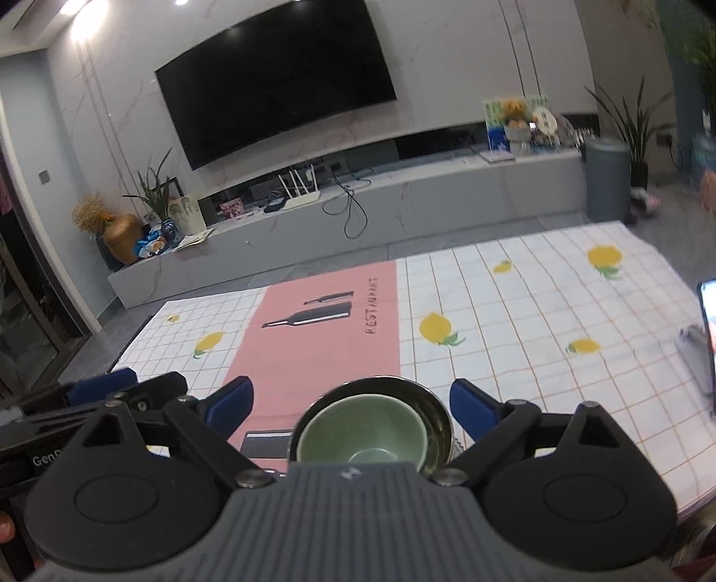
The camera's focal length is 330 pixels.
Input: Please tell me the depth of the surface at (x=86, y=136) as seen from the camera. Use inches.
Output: 61.9 inches from the camera.
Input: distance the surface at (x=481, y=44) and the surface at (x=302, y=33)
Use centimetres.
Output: Looks like 85.6 centimetres.
